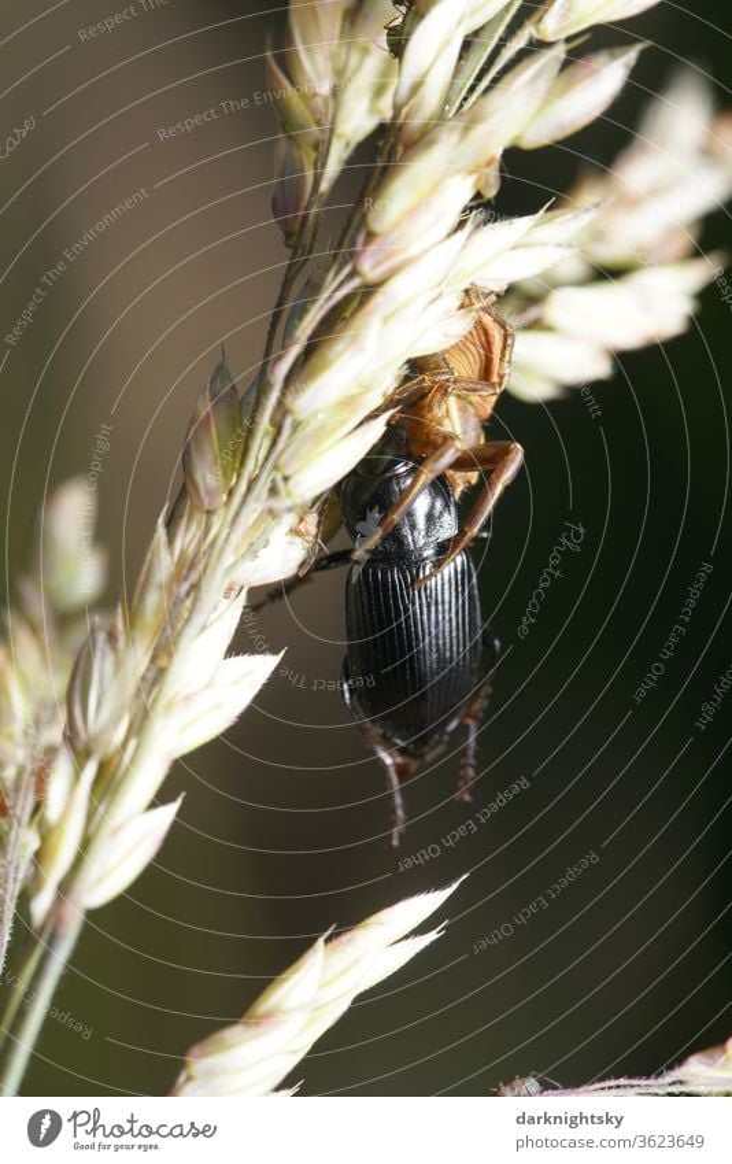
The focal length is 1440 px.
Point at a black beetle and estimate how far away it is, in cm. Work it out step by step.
Pixel: (410, 627)
Edges: (388, 449), (396, 843)
Size in the image = sqrt((396 - 388)**2 + (843 - 449)**2) = 394 px
Real size ~ 1.3 cm
Distance from the camera = focal length * real size / size in the image = 1440 * 1.3 / 394 = 4.8 cm
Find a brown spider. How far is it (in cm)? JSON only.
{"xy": [457, 424], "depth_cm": 4.7}
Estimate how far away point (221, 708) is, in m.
0.042
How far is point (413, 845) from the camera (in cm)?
5.1
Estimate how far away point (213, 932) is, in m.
0.050
